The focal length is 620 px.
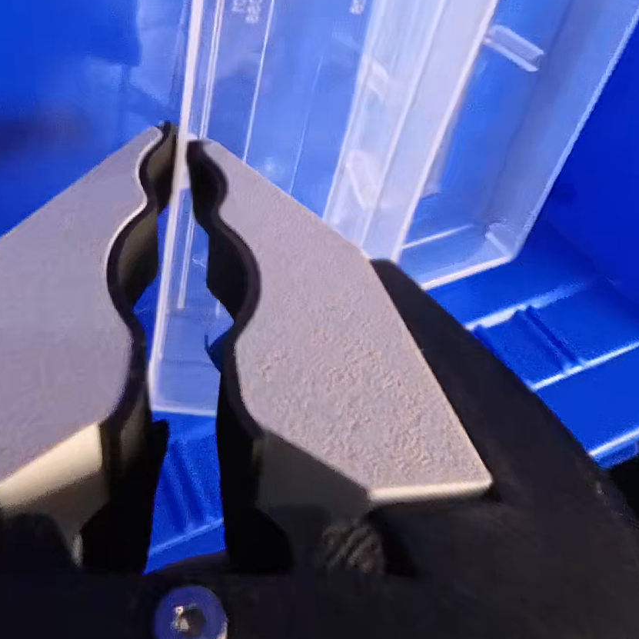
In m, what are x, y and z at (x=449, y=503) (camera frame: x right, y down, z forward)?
(0.012, 0.018, 0.073)

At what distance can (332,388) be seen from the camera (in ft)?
0.265

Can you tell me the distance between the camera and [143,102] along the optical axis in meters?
0.153

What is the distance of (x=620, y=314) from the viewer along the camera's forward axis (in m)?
0.261

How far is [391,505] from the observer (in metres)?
0.072

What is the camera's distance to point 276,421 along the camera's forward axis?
7.6cm

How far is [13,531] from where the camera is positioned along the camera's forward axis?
60mm

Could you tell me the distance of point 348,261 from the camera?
100 mm

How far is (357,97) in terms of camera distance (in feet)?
0.514

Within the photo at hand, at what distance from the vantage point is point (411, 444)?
7.7 centimetres
